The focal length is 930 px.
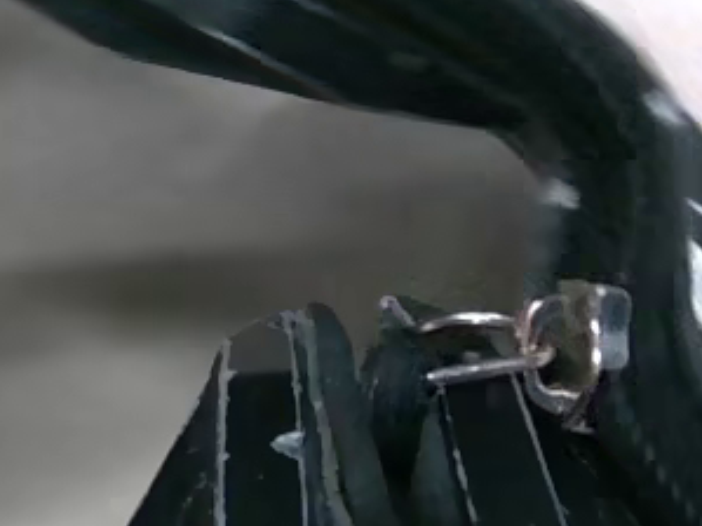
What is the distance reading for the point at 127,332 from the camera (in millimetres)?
148

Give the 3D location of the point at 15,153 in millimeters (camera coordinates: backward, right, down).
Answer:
(-155, -58, -19)

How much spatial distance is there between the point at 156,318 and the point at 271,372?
77mm

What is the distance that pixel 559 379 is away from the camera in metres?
0.08

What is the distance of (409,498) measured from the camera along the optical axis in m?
0.07

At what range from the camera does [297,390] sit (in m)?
0.07

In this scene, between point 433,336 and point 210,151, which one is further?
point 210,151

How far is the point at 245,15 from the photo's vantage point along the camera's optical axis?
0.09 m

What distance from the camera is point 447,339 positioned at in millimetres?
84

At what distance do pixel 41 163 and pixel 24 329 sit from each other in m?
0.03

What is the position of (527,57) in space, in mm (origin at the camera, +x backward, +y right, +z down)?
(-96, 18, -21)

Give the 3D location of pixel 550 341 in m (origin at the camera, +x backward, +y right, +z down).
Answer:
(-0.080, 0.017, 0.007)

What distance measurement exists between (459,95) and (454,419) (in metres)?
0.04

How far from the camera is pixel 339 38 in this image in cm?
9.6

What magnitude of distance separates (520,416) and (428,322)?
0.01 metres

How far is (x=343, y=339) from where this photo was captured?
0.292ft

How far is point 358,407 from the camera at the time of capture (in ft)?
0.25

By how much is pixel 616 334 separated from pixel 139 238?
97 millimetres
